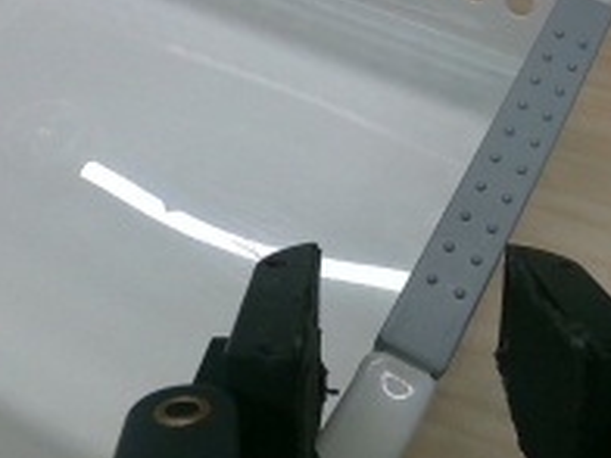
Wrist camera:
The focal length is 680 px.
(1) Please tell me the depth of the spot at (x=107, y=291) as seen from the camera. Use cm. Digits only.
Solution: 19.7
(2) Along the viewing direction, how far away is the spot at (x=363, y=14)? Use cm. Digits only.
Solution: 23.6
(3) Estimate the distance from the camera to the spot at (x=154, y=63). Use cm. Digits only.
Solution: 23.9
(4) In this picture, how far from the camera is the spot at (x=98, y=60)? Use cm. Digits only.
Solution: 24.2
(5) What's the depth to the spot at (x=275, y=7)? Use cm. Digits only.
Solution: 24.3
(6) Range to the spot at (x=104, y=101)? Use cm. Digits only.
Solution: 23.2
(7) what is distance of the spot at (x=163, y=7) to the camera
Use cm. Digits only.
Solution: 25.2
